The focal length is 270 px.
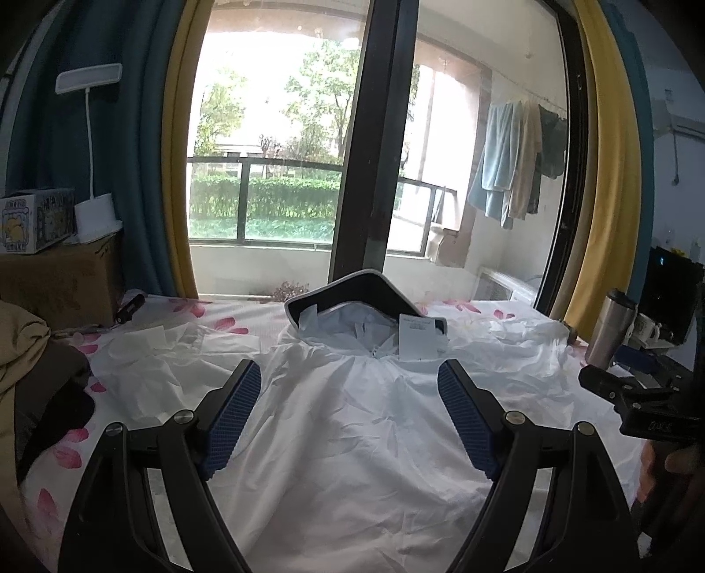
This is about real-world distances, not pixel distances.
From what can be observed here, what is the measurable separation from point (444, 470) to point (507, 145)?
160.2 cm

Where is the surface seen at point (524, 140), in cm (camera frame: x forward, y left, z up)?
(109.1, -94.9, 80.5)

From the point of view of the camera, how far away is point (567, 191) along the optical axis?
0.70 m

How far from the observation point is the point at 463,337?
0.49 metres

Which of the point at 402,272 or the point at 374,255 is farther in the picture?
the point at 402,272

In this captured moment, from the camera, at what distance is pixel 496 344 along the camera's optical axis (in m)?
0.45

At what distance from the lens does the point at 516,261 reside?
2.05 m

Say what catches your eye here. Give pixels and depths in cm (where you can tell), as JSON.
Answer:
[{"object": "lamp", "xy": [95, 216]}, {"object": "large white hooded jacket", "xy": [353, 423], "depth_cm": 27.3}, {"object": "white paper tag", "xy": [417, 337], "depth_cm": 42.0}]

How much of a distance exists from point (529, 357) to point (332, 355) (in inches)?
14.44

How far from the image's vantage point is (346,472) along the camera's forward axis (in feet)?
0.70

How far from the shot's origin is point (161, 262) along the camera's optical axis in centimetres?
41.2

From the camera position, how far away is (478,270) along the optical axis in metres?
2.30

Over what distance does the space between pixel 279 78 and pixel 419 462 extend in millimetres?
780

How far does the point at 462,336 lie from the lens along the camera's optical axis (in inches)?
19.42

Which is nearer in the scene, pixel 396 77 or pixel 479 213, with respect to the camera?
pixel 396 77

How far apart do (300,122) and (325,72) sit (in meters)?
0.15

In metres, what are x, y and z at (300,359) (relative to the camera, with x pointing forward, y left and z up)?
(0.335, 0.061, -0.090)

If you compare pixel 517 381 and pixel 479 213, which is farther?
pixel 479 213
